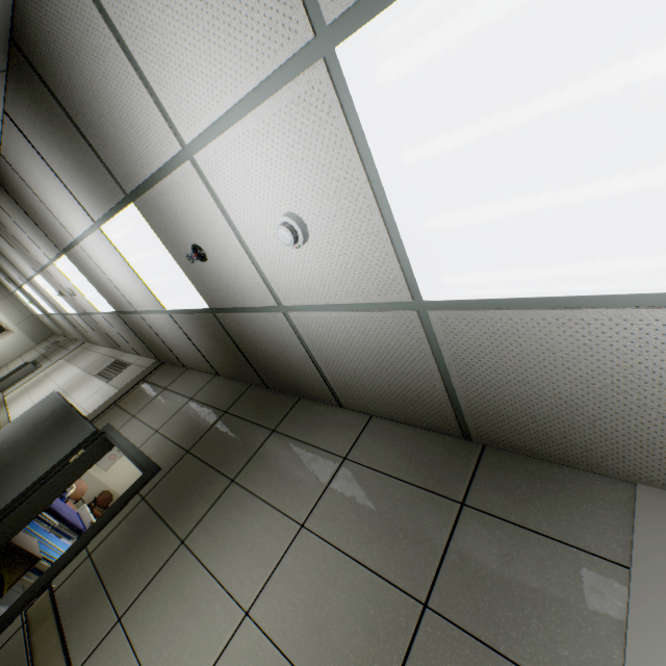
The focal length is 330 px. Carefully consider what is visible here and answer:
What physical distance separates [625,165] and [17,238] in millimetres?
7728

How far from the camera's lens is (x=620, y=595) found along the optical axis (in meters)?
1.24

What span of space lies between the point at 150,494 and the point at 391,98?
3.31 metres

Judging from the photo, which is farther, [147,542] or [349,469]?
[147,542]

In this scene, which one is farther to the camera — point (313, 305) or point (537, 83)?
point (313, 305)

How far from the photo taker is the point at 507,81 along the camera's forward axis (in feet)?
2.79

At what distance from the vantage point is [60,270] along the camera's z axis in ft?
17.1

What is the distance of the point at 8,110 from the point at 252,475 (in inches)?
134

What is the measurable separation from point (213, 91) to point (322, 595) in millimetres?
2376

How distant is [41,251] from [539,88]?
6661 millimetres

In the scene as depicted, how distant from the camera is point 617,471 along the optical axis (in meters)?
1.48

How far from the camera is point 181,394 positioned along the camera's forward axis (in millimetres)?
4156

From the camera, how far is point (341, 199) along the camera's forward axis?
53.9 inches

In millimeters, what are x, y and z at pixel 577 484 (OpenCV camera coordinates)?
(1155, 717, 1576)

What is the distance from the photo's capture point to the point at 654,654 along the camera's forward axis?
1.08m

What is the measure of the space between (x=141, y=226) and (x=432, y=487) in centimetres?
276

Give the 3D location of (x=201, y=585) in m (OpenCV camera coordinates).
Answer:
(-0.79, 1.51, 1.99)

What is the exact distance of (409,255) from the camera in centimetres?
136

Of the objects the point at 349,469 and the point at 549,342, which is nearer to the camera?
the point at 549,342

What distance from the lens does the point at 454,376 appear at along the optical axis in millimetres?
1678

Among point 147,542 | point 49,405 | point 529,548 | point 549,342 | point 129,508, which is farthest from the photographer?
point 49,405

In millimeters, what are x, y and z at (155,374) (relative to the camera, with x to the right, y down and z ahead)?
(-2727, 632, 5117)

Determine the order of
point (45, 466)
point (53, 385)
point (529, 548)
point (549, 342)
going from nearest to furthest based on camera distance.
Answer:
point (549, 342) → point (529, 548) → point (45, 466) → point (53, 385)
